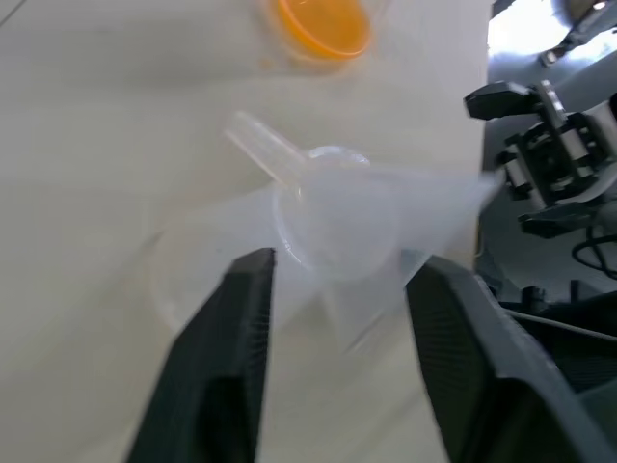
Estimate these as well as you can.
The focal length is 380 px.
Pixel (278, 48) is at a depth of 29.0 centimetres.
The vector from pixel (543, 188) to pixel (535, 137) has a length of 4.0 centimetres.
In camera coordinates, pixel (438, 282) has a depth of 7.8 centimetres.
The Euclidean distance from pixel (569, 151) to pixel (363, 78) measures 17.0 centimetres.
